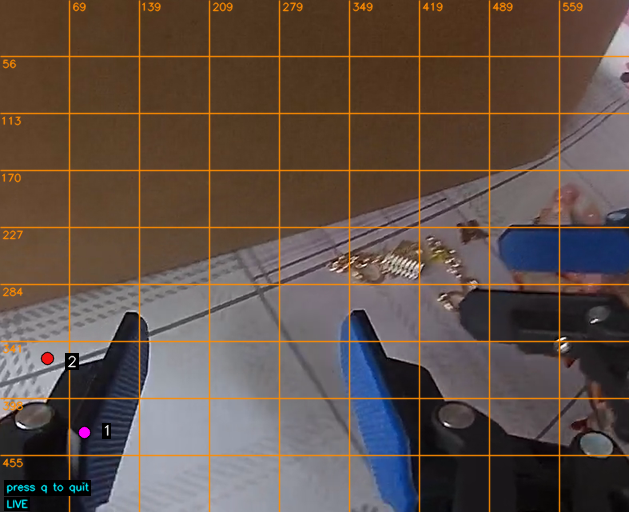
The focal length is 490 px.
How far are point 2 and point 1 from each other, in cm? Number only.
7.6
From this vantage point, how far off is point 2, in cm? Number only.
13.4
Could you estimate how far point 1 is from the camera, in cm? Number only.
7.2
